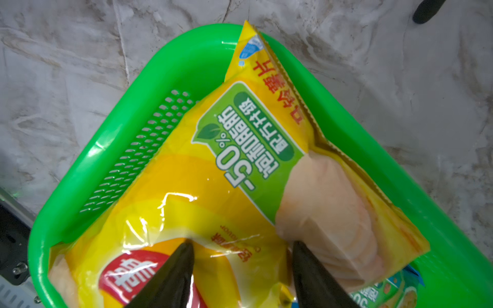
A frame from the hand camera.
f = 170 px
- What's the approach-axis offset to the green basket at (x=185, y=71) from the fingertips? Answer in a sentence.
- In the pointing direction, the distance still to close between the jaws and the green basket at (x=185, y=71) is 0.071 m.
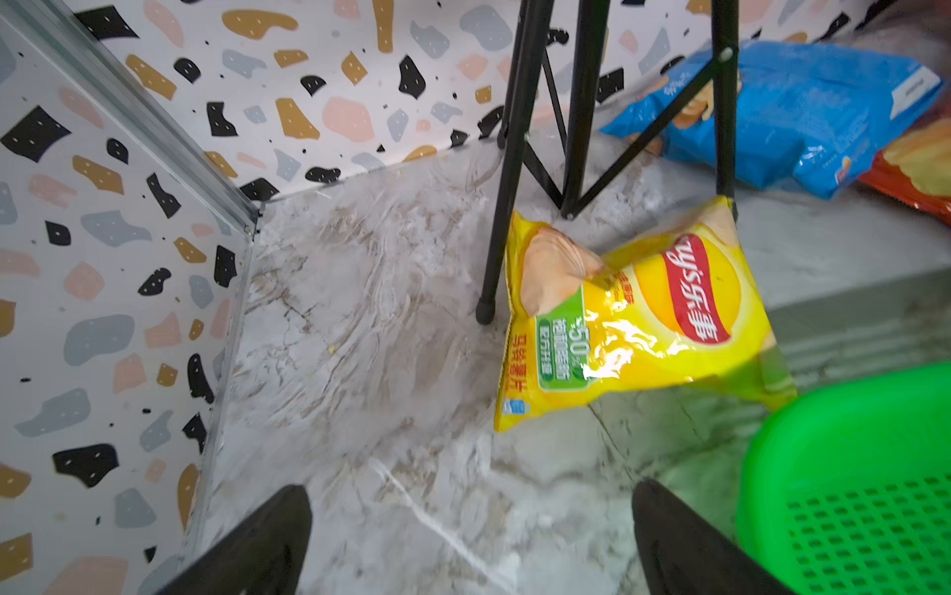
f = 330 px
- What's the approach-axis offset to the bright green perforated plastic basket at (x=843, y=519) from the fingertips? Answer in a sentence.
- In the pointing direction, the distance still to close between the jaws and the bright green perforated plastic basket at (x=843, y=519) is 0.067 m.
